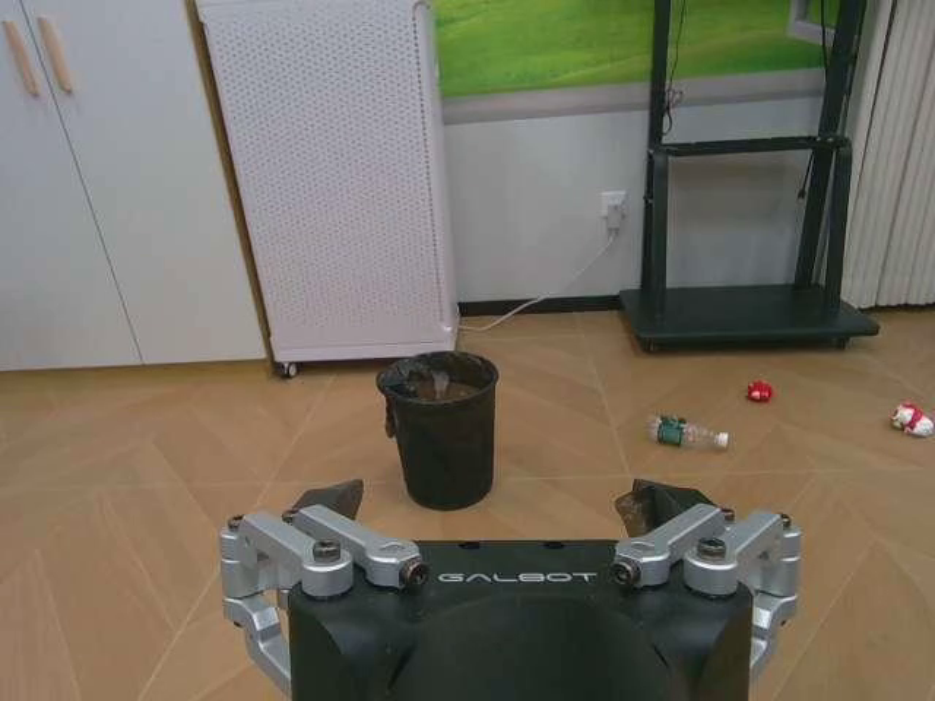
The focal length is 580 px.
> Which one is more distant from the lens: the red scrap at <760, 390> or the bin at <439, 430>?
the red scrap
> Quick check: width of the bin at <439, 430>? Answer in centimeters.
21.5 centimeters
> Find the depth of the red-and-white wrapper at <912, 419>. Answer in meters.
1.293 meters
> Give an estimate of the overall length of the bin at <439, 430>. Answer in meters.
0.328 meters
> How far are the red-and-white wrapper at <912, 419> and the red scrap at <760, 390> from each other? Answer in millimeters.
318 millimeters
